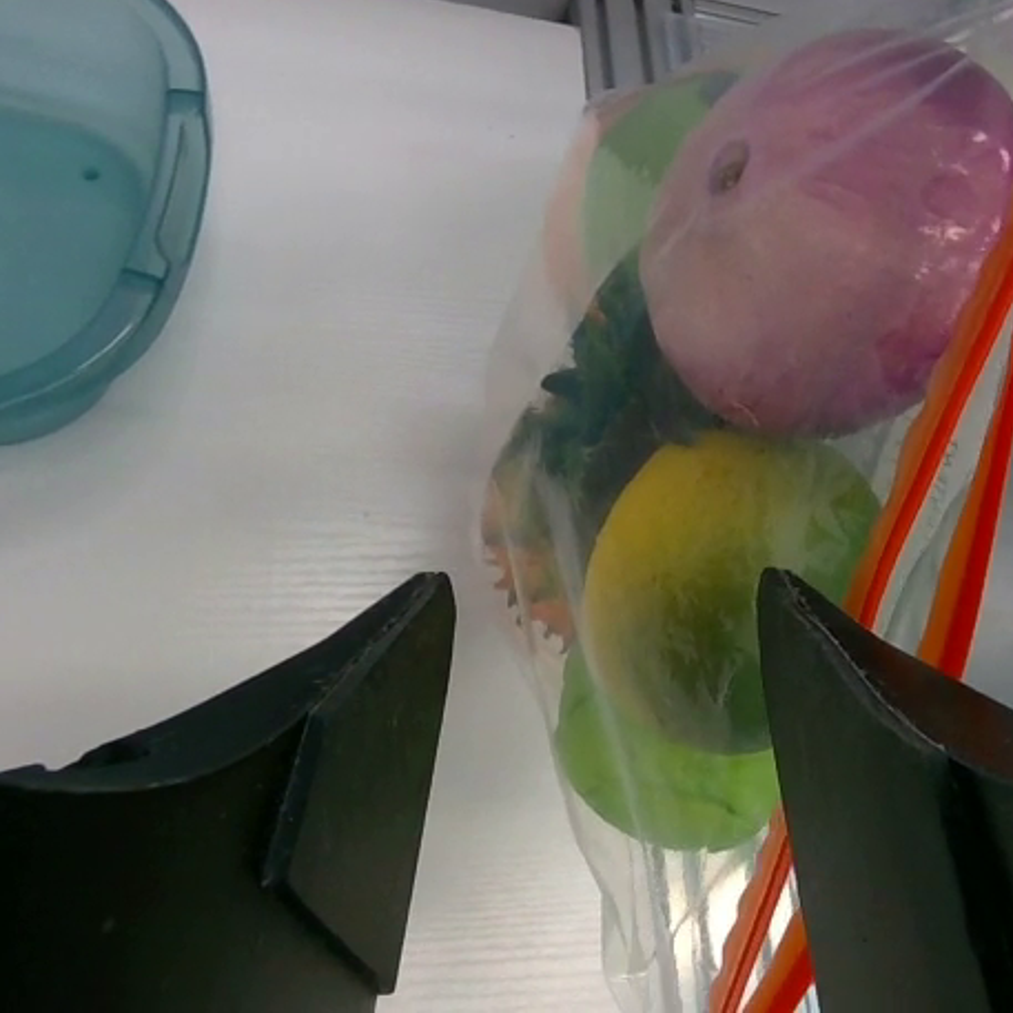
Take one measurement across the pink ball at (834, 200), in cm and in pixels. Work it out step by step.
Real size ≈ 7.4 cm
Edge pixels: (733, 422), (910, 35)
Size in the image = √((910 − 733)² + (422 − 35)²) = 426 px
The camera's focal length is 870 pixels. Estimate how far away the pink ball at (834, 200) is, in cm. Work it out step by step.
Distance = focal length × real size / size in the image = 870 × 7.4 / 426 = 15.1 cm
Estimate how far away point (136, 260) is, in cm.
34.4
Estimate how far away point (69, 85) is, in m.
0.448
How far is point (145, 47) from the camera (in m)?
0.401
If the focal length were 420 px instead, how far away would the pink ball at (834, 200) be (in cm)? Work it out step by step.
Distance = focal length × real size / size in the image = 420 × 7.4 / 426 = 7.3 cm
